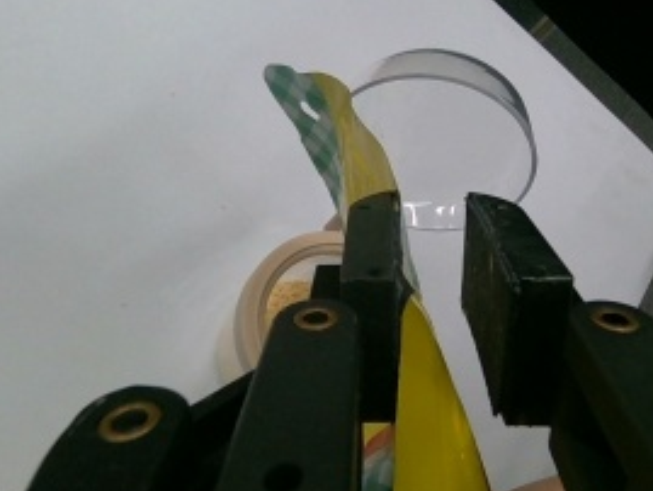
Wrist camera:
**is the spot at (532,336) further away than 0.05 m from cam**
Yes

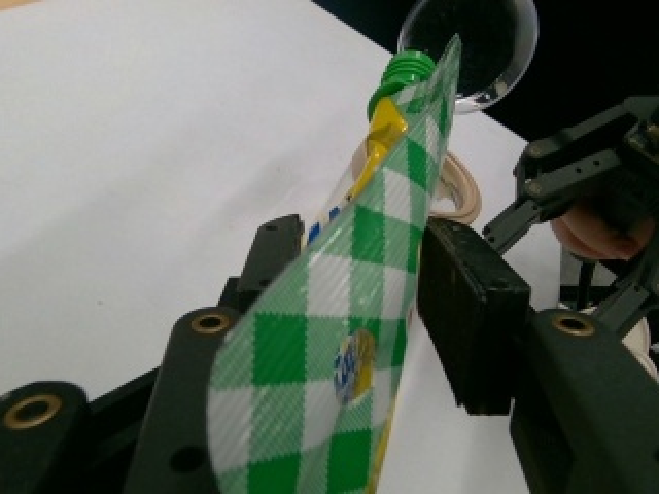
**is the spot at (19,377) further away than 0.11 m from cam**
Yes

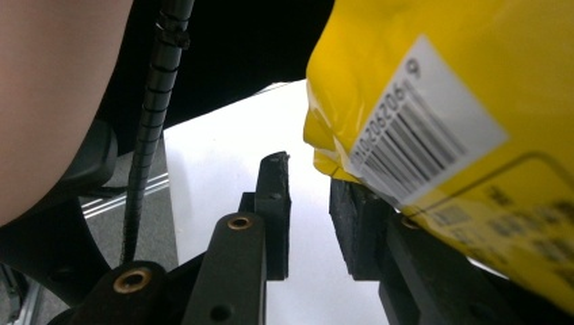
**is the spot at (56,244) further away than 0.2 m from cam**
Yes

